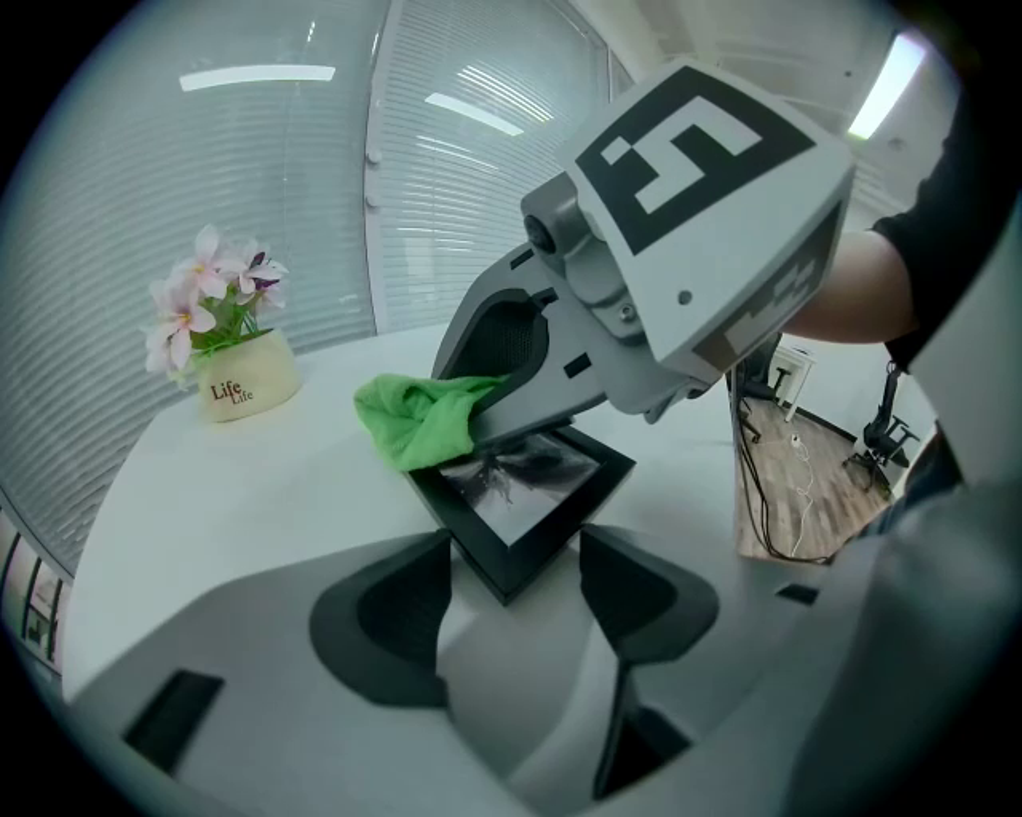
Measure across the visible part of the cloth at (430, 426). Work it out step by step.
True span ≈ 5.1 cm
Edge pixels: (430, 468), (431, 379)
Span in the image = sqrt((431 - 430)^2 + (468 - 379)^2) = 89 px
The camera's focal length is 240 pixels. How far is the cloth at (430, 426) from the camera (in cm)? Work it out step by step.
Depth = focal length * true span / span in the image = 240 * 5.1 / 89 = 13.8 cm
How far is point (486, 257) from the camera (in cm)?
59.2
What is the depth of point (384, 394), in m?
0.125
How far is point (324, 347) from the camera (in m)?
0.411
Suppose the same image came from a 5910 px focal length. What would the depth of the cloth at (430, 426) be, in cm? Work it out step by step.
Depth = focal length * true span / span in the image = 5910 * 5.1 / 89 = 338.7 cm
